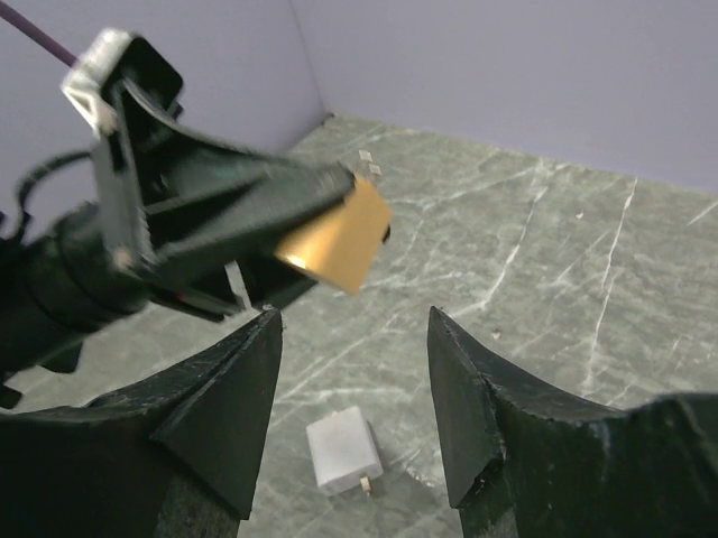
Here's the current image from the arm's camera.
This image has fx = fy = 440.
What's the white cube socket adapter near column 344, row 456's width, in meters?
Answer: A gripper closing on the white cube socket adapter near column 344, row 456 needs an opening of about 0.055 meters.
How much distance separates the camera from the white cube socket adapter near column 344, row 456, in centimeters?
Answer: The estimated depth of the white cube socket adapter near column 344, row 456 from the camera is 37.1 centimeters.
